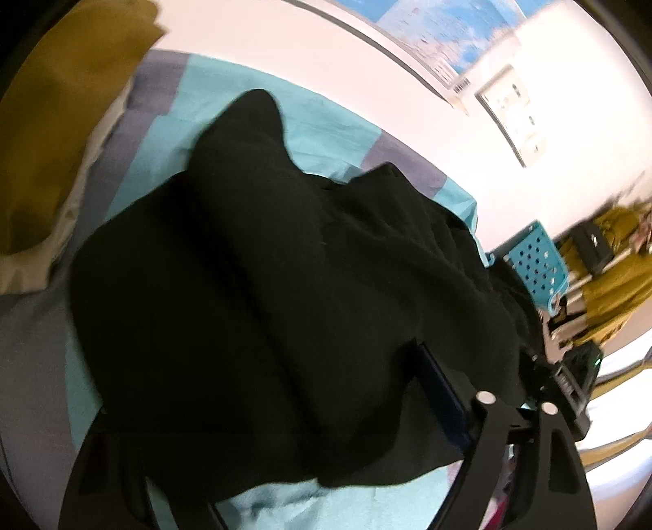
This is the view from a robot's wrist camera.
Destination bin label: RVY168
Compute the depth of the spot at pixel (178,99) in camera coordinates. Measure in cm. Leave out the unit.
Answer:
17
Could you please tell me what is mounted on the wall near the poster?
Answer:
A white switch or socket panel is mounted on the wall near the poster.
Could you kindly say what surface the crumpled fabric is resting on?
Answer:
It is resting on a light blue and grey cover that looks like bedding.
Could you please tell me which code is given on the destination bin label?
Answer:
The destination bin label gives the code RVY168.
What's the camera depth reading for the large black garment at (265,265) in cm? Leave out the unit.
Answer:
9
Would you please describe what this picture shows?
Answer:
A crumpled black cloth lies on a blue and grey bed cover in front of a gripper, with a mustard-coloured cloth to the left and a blue basket near the wall.
